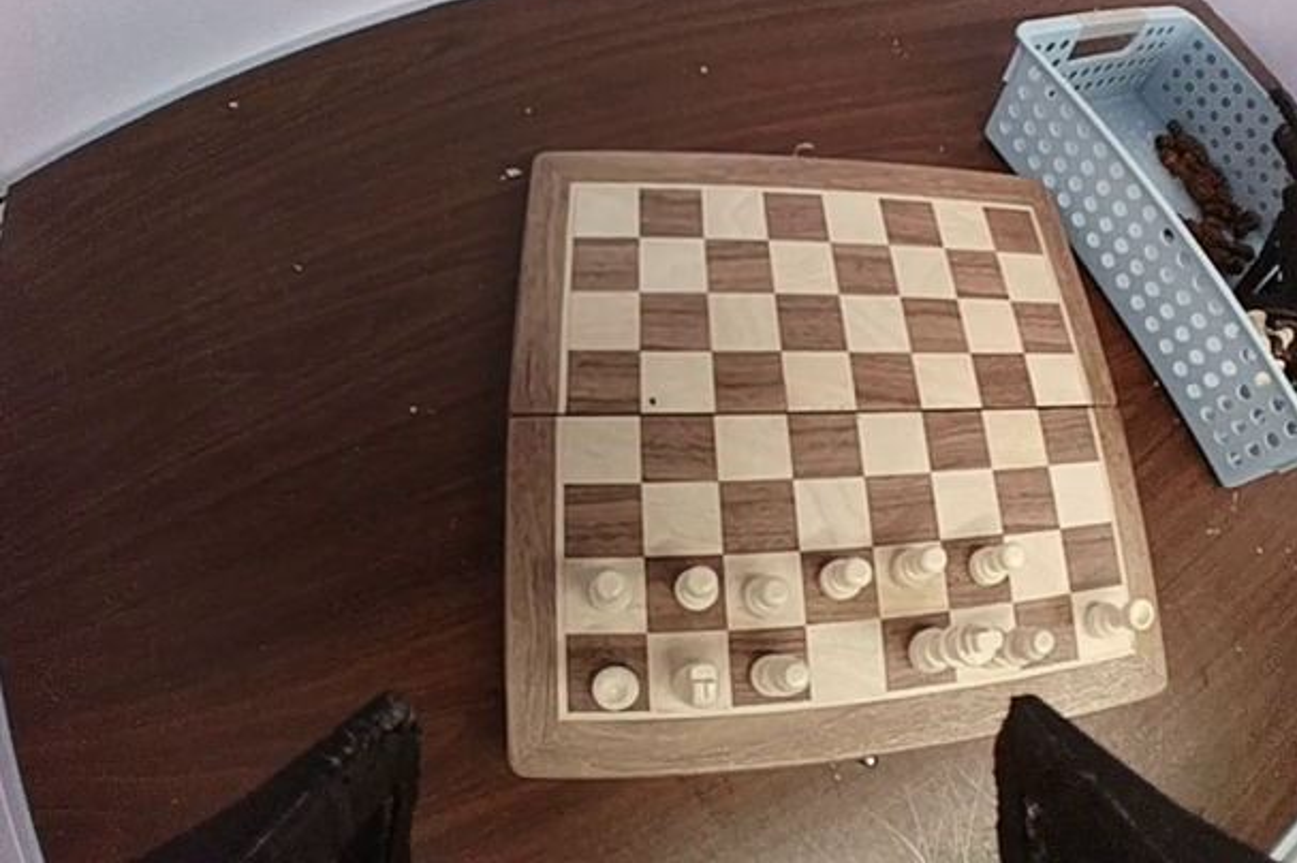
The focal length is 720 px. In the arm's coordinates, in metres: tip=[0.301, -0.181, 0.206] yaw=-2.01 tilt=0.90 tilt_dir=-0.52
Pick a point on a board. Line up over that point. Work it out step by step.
Board: at (791, 366)
Going straight down, the gripper lands at: (662, 723)
Gap right in the picture ≈ 0.052 m
Gap up in the picture ≈ 0.147 m
Picture right, in the arm's axes = (cos(yaw), sin(yaw)) = (cos(-2.01), sin(-2.01)) = (-0.425, -0.905)
Picture up, in the arm's axes = (-sin(yaw), cos(yaw)) = (0.905, -0.425)
Move = gap right × picture right + gap up × picture up = 0.052 × (-0.425, -0.905) + 0.147 × (0.905, -0.425) = (0.111, -0.110) m
Goal = tip + move = (0.301, -0.181) + (0.111, -0.110) = (0.412, -0.291) m
Distance to move = √(0.111² + (-0.110)²) = 0.156 m
Lined up before moving (within 0.02 m)? 0.156 ≥ 0.02, so no
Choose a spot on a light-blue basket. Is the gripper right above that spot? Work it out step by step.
Light-blue basket: at (1075, 124)
Going straight down, the gripper lands at: (662, 723)
Gap right in the picture ≈ 0.212 m
Gap up in the picture ≈ 0.280 m
Picture right, in the arm's axes = (cos(yaw), sin(yaw)) = (cos(-2.01), sin(-2.01)) = (-0.425, -0.905)
Picture up, in the arm's axes = (-sin(yaw), cos(yaw)) = (0.905, -0.425)
Move = gap right × picture right + gap up × picture up = 0.212 × (-0.425, -0.905) + 0.280 × (0.905, -0.425) = (0.163, -0.311) m
Goal = tip + move = (0.301, -0.181) + (0.163, -0.311) = (0.464, -0.492) m
Distance to move = √(0.163² + (-0.311)²) = 0.351 m
Lined up (within 0.02 m)? 0.351 ≥ 0.02, so no
